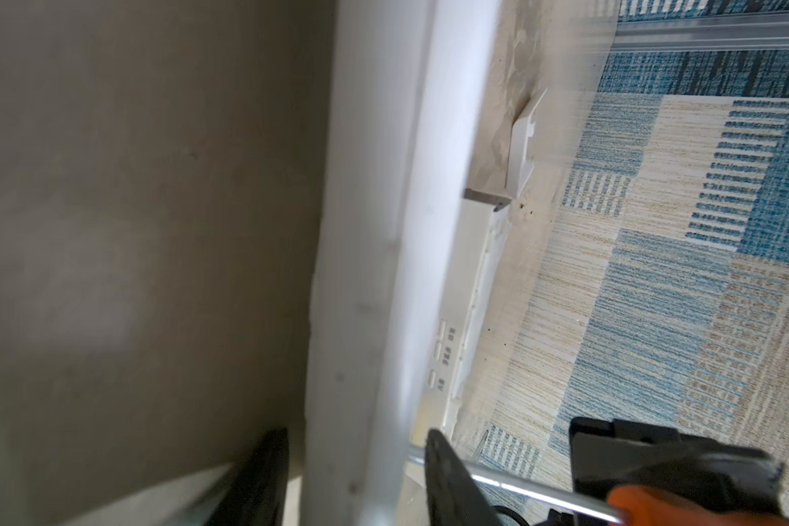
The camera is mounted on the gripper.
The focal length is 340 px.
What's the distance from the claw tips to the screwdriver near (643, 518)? about 4.1 inches
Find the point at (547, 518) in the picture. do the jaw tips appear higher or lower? higher
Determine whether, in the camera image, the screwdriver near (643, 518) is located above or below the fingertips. below
